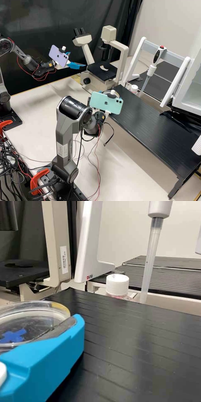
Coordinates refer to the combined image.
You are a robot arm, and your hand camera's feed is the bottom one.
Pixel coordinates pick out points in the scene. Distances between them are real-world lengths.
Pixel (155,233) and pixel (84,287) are seven inches apart.
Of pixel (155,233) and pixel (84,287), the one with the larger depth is pixel (84,287).
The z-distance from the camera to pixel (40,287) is fifteen inches.
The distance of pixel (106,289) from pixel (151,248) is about four inches.
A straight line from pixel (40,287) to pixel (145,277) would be eight inches long.
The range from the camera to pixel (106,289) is thirteen inches.
